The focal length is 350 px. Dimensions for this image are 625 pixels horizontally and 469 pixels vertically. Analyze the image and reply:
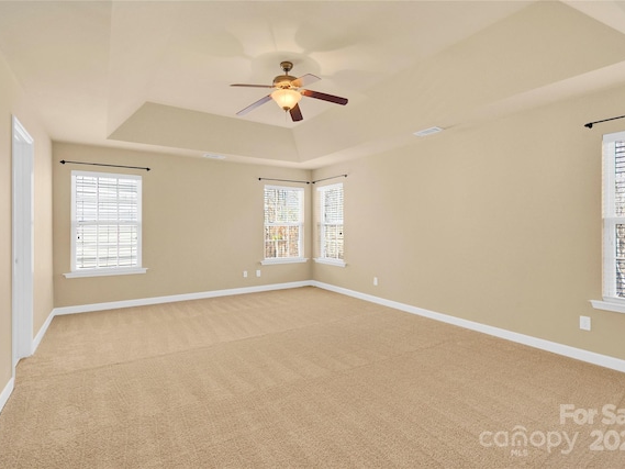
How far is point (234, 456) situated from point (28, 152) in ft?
11.4

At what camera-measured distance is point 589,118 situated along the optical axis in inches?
126

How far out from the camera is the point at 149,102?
4.79m

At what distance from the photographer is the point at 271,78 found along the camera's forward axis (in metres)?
3.99

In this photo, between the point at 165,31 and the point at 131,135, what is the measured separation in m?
2.73

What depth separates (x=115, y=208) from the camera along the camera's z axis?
5.50 meters

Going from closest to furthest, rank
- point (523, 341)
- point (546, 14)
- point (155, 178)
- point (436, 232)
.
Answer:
1. point (546, 14)
2. point (523, 341)
3. point (436, 232)
4. point (155, 178)

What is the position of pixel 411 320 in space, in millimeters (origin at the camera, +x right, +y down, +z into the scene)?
(1349, 1166, 4706)

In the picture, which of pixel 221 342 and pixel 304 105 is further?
pixel 304 105

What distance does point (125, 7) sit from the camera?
79.6 inches

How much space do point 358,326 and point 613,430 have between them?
265 centimetres

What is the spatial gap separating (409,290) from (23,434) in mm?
4385

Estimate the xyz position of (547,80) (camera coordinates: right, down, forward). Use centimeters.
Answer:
(202, -132, 295)

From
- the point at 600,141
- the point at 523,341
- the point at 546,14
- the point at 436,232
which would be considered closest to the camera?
the point at 546,14

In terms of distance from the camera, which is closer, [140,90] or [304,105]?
[140,90]

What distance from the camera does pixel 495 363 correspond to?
126 inches

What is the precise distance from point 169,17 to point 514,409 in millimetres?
3605

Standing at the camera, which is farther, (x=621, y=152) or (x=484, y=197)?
(x=484, y=197)

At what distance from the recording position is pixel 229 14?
2776 millimetres

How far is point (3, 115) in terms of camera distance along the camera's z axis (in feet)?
8.65

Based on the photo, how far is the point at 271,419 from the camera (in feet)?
7.59

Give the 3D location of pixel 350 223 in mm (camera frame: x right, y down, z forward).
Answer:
(701, -196, 6276)

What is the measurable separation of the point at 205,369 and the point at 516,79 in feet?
12.5
